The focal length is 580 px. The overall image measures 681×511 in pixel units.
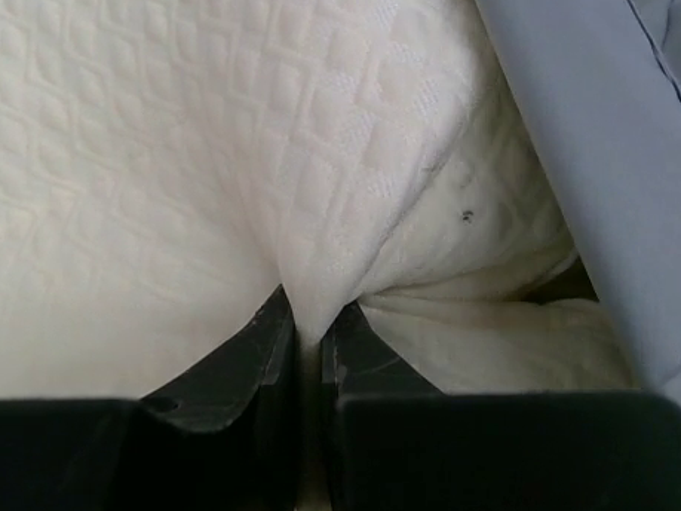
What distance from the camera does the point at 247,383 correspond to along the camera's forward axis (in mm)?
83

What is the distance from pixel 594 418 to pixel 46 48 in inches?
7.96

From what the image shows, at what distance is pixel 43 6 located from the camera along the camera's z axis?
185 mm

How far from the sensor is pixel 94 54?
7.01 inches

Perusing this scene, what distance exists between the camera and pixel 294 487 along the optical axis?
0.106 meters

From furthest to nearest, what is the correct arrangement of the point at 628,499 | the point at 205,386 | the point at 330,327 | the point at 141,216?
the point at 141,216, the point at 330,327, the point at 205,386, the point at 628,499

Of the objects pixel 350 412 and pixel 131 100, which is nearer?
pixel 350 412

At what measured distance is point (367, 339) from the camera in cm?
10.2

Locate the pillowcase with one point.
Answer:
[629, 162]

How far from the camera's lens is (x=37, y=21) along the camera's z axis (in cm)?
18.5

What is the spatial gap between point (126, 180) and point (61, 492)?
16.0 centimetres

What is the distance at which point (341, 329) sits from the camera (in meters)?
0.108

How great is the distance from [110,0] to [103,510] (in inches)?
7.05

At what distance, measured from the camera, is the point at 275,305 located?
12.3 centimetres

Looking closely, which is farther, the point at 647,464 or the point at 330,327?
the point at 330,327

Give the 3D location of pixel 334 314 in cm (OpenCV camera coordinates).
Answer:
(-0.1, 1.1, 11.3)

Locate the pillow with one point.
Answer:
(229, 132)

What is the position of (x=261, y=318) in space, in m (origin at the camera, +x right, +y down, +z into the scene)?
(-0.015, 0.012, 0.114)

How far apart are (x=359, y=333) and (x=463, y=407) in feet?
0.237
